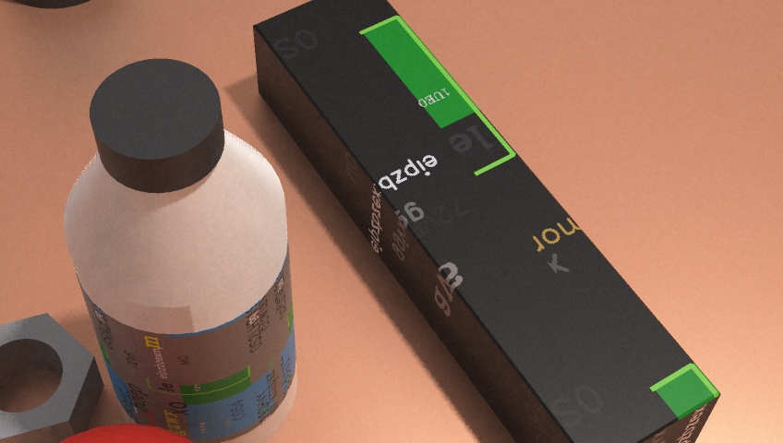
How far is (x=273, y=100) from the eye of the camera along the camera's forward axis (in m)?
0.465

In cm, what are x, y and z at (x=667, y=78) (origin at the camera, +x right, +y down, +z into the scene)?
(10.5, -5.4, 48.8)

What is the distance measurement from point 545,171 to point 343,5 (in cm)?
9.4

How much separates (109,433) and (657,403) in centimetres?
15.4

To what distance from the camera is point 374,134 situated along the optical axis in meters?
0.421

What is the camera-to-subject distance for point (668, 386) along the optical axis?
0.372m

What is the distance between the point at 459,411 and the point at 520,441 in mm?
22

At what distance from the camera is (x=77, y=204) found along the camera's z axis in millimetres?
321

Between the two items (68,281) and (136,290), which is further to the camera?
(68,281)

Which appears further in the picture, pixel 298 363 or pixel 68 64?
pixel 68 64

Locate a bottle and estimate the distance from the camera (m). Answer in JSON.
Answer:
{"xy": [184, 259], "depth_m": 0.310}

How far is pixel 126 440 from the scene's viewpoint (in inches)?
13.23

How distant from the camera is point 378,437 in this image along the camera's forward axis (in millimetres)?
402

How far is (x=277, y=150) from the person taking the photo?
0.464m

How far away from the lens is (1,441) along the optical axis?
377 millimetres

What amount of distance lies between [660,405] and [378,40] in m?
0.161

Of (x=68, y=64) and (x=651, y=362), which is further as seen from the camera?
(x=68, y=64)

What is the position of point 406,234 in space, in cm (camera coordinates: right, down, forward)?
(0.5, 0.4, 40.4)
